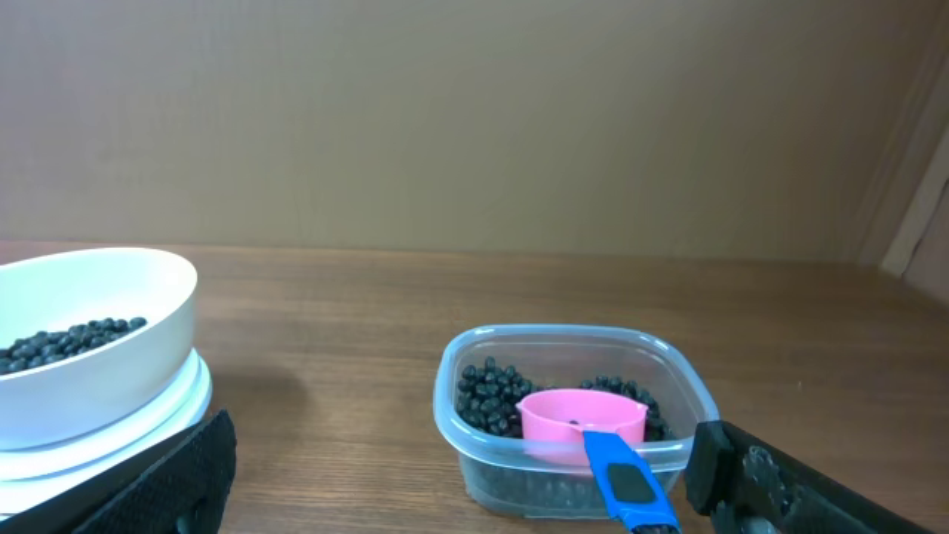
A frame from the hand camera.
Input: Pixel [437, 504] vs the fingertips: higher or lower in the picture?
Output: lower
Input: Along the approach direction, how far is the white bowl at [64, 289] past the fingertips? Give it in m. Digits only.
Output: 0.245
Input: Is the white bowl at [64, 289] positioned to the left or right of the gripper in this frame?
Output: left
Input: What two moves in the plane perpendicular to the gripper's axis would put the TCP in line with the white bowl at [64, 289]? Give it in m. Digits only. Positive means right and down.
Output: -0.307, 0.094
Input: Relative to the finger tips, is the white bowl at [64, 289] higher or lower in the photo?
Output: higher
